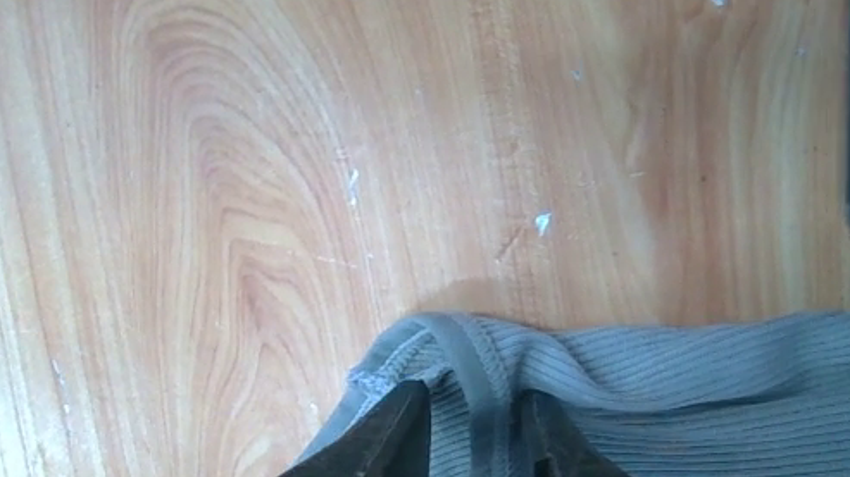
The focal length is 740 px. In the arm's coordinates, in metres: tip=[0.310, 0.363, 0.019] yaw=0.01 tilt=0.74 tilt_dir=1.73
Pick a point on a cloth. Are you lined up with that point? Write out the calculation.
Cloth: at (750, 414)
Going straight down, the gripper lands at: (474, 402)
Error right in the image ~ 0.055 m
Error up in the image ~ -0.001 m
Image right, in the arm's axes = (cos(yaw), sin(yaw)) = (cos(0.01), sin(0.01)) = (1.000, 0.010)
Image up, in the arm's axes = (-sin(yaw), cos(yaw)) = (-0.010, 1.000)
Move = error right * image right + error up * image up = 0.055 * (1.000, 0.010) + (-0.001) * (-0.010, 1.000) = (0.055, 0.000) m
Goal = tip + move = (0.310, 0.363) + (0.055, 0.000) = (0.365, 0.363) m
Distance to move = sqrt(0.055**2 + 0.000**2) = 0.055 m
Lined up (within 0.02 m)? 0.055 >= 0.02, so no
